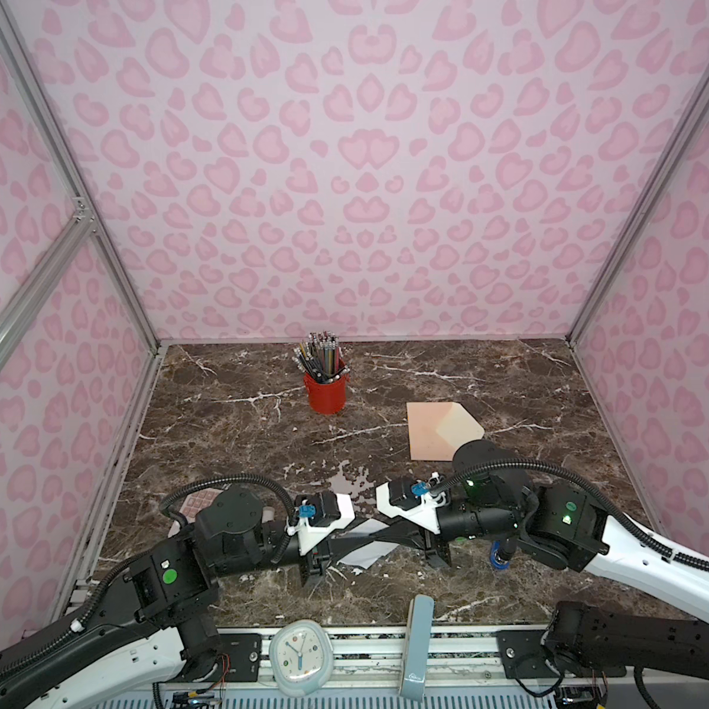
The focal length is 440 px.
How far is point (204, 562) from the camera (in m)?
0.516
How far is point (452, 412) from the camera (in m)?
1.080
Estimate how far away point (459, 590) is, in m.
0.820
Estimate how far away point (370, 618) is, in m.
0.793
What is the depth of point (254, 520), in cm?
48.0
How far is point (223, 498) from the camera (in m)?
0.493
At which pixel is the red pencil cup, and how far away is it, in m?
(324, 402), 1.086 m
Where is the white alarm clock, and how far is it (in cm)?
(302, 653), 72.7 cm
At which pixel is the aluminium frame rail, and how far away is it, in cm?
(360, 658), 75.8 cm
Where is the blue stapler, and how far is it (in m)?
(498, 564), 0.844 m
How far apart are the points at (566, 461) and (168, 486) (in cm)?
88.0
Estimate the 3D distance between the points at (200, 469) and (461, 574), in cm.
58.6
